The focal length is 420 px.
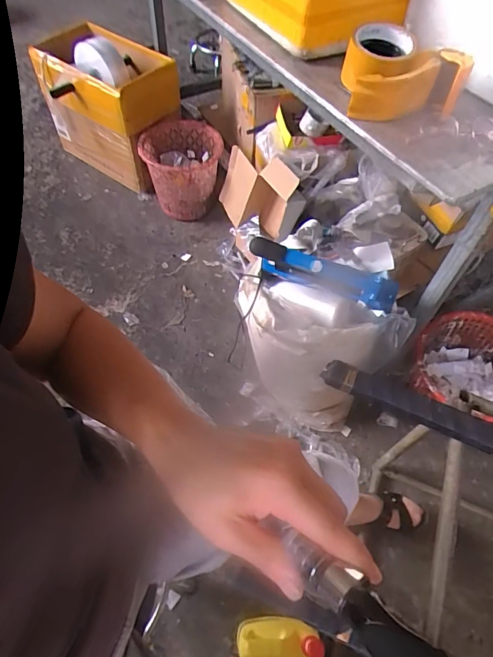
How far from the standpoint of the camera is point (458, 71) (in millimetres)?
510

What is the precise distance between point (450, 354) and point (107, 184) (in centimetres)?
136.3

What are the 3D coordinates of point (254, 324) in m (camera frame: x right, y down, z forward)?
(0.017, -0.008, 0.901)

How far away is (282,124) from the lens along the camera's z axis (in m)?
1.300

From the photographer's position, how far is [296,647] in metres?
0.722

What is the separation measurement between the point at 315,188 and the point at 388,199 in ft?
0.722

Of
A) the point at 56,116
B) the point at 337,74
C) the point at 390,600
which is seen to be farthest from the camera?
the point at 56,116

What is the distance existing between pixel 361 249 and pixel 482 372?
46.7 centimetres

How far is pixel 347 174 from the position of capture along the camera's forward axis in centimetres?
124.3

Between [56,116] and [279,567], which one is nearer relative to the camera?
[279,567]

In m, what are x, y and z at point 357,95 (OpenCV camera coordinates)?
(0.143, -0.302, 0.542)

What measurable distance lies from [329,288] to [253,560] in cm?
66.7

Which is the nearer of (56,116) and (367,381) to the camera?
(367,381)

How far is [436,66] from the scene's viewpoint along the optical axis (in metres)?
0.515

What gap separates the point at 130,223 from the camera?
5.047ft

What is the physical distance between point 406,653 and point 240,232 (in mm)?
1269

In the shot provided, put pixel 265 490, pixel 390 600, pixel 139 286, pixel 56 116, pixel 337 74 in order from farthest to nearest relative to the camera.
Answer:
pixel 56 116 → pixel 139 286 → pixel 390 600 → pixel 337 74 → pixel 265 490

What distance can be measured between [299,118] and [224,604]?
130.1 centimetres

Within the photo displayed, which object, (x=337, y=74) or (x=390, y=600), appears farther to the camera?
(x=390, y=600)

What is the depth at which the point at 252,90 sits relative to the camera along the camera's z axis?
4.198 feet

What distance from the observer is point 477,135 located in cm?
53.0

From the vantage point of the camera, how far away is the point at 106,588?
354mm

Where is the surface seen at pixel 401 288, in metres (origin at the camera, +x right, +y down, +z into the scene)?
(0.452, -0.117, 1.216)
